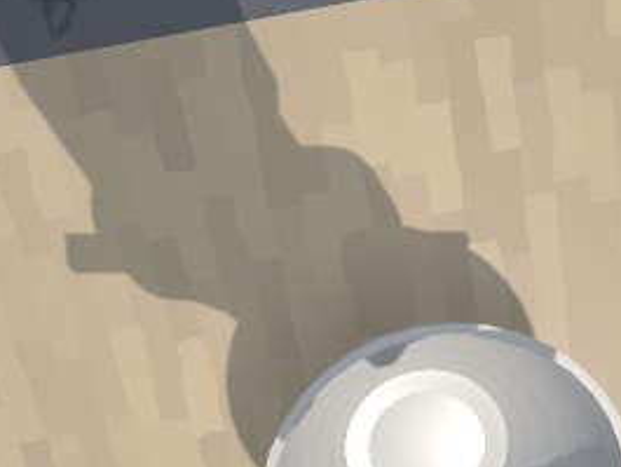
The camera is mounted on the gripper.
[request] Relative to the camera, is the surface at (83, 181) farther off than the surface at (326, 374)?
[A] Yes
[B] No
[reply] A
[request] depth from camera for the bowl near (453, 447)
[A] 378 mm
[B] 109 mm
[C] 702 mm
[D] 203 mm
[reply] D
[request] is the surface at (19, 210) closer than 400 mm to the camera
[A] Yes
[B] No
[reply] A
